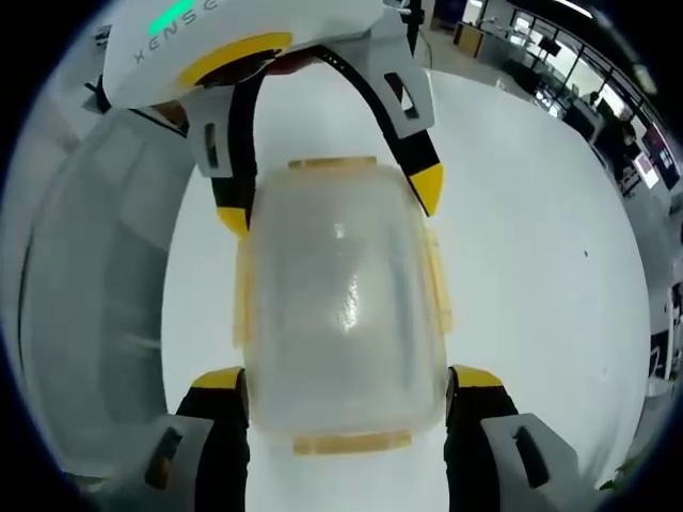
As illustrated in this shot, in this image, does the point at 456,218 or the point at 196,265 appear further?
the point at 456,218

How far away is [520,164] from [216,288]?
1.484 ft

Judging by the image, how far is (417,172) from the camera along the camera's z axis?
0.11m

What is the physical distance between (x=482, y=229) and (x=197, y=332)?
1.017 ft

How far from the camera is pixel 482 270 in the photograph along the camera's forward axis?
0.20m

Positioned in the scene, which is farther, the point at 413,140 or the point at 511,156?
the point at 511,156

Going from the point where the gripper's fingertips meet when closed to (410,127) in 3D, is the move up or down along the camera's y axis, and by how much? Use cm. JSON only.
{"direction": "up", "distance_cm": 11.7}

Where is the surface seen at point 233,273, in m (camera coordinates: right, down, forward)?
(-0.106, 0.011, 0.193)

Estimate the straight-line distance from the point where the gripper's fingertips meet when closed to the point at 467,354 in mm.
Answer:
111

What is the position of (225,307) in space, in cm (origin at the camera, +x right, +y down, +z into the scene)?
(-10.9, 4.1, 18.2)

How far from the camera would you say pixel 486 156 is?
0.26 m

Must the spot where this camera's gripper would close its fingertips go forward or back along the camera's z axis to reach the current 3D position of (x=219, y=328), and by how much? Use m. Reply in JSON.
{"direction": "forward", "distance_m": 0.047}

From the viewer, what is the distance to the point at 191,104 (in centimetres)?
6.9

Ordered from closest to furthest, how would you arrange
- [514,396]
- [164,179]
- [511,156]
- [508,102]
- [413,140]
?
[413,140] < [514,396] < [164,179] < [511,156] < [508,102]

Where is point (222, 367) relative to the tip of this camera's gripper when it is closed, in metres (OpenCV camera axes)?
(-0.121, 0.038, 0.036)

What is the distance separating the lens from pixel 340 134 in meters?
0.26

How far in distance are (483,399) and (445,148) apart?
29.3 centimetres

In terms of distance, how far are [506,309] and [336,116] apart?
322 mm

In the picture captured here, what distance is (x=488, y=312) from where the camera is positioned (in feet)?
0.60

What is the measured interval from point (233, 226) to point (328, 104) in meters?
0.27

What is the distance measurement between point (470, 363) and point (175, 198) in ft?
1.26

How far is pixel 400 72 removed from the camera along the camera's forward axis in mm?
65

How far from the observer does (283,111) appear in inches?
10.99

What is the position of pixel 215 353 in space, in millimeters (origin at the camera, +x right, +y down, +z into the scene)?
(-118, 82, 167)

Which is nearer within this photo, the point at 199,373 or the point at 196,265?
the point at 199,373

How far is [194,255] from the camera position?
0.20 metres

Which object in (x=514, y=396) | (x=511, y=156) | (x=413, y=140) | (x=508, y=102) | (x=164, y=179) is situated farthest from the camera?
(x=508, y=102)
